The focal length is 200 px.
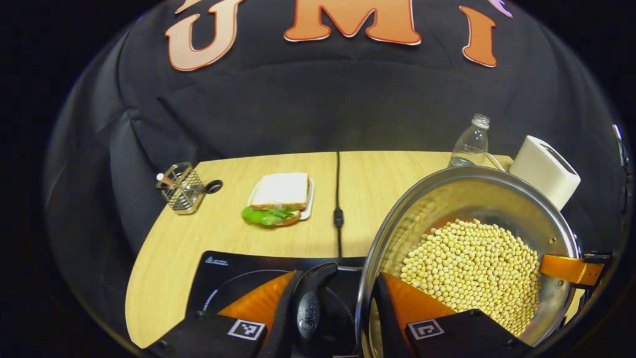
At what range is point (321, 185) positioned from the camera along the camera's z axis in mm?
382

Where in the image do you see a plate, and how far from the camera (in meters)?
(308, 206), 0.332 meters

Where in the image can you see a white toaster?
(546,169)

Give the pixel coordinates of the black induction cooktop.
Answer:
(231, 273)

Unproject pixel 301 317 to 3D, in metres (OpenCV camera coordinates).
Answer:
(-0.012, 0.085, 0.082)

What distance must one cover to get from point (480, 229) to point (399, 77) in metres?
0.44

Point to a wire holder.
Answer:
[181, 188]

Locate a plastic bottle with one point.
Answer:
[470,145]

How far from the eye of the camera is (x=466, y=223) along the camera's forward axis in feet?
0.58

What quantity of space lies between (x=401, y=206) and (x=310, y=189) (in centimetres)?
24.5

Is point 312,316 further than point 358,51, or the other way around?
point 358,51

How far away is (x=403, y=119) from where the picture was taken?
0.51m

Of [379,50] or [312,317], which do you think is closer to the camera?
[312,317]

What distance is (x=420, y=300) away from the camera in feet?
0.26

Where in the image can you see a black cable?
[339, 218]

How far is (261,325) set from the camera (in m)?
0.06

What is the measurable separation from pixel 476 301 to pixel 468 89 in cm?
54.6

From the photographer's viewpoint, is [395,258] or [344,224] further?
[344,224]

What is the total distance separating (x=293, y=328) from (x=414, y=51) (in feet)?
1.86

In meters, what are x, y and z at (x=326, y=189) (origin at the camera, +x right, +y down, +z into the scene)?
(0.017, 0.022, 0.369)

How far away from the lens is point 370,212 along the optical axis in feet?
1.01

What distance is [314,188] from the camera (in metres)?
0.37

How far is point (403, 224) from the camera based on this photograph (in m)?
0.16
